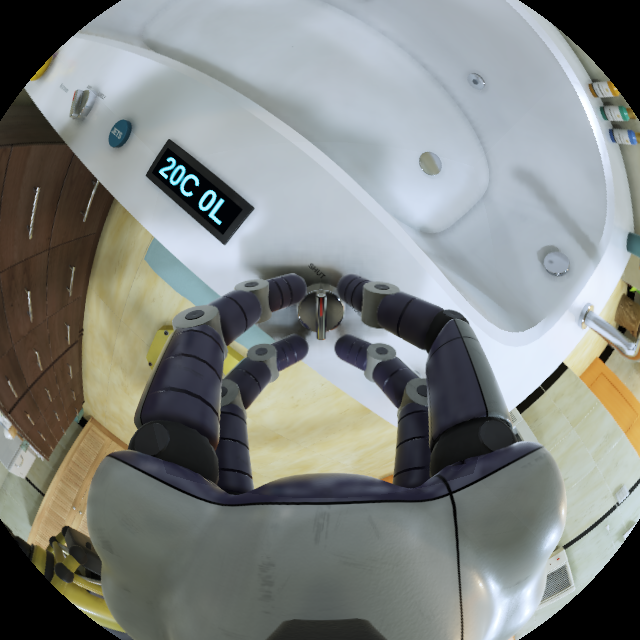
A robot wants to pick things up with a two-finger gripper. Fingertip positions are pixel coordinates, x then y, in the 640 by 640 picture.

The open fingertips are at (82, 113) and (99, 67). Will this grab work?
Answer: No

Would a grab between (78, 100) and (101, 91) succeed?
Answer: Yes

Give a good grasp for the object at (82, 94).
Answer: [[79, 128], [93, 81]]

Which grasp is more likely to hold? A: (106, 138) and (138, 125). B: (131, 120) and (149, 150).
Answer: A

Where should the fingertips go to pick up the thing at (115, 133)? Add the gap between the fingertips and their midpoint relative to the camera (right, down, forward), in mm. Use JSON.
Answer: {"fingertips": [[112, 156], [131, 111]], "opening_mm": 55, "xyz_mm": [-218, -204, 116]}

